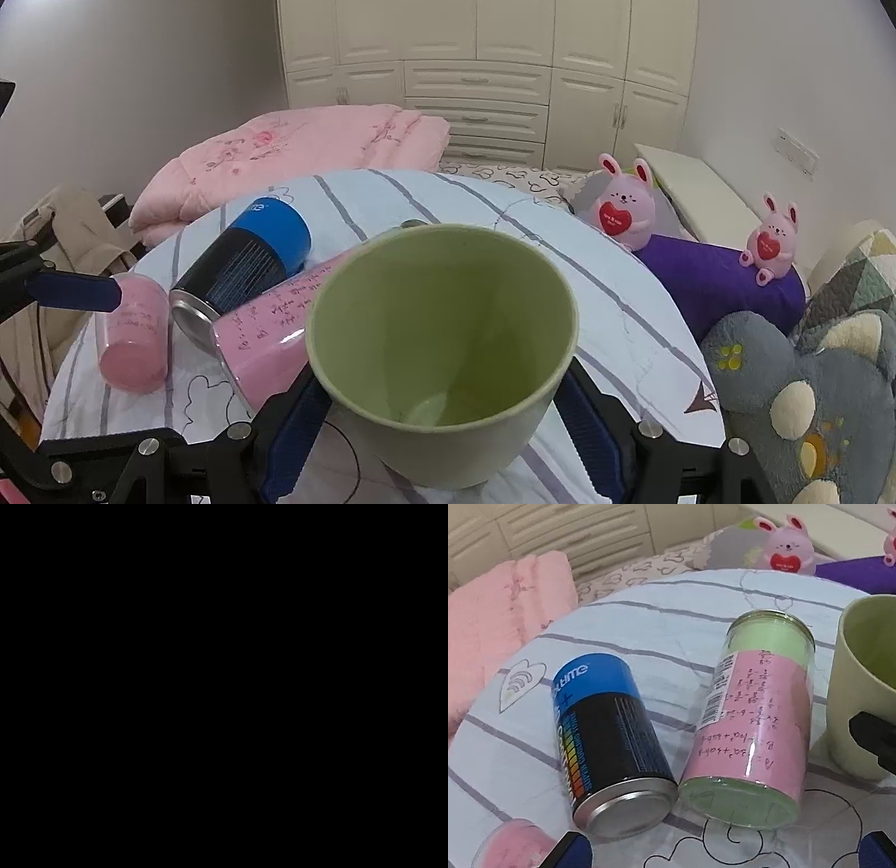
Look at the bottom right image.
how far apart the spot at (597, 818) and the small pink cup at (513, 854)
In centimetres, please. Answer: I get 5.2 cm.
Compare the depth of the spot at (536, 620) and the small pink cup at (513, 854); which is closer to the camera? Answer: The small pink cup at (513, 854) is in front.
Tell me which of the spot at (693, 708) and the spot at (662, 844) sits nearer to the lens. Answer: Looks like the spot at (662, 844).
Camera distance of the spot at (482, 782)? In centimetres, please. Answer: 24.1 cm, roughly.
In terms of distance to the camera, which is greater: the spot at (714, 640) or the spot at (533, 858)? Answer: The spot at (714, 640) is the more distant one.
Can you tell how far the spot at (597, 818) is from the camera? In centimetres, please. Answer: Close to 15.5 cm.
